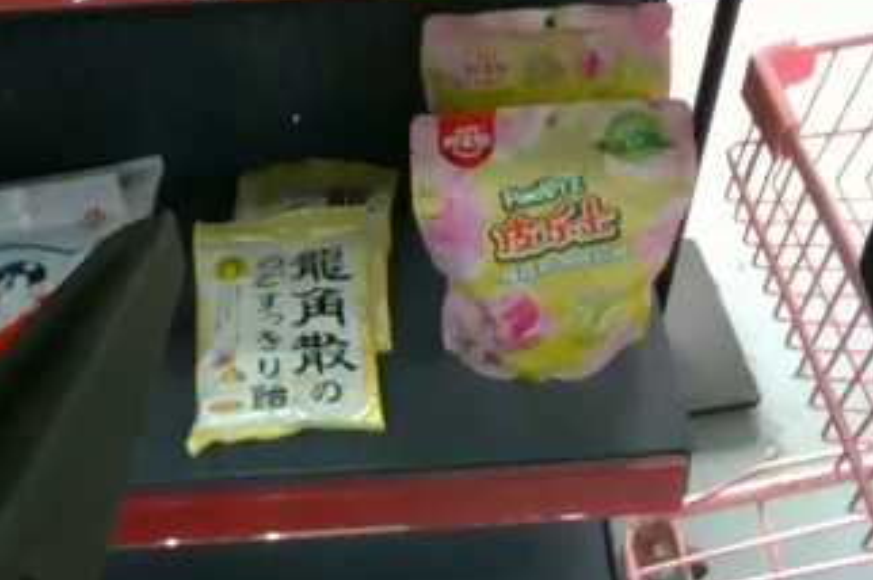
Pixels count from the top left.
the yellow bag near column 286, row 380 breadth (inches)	5
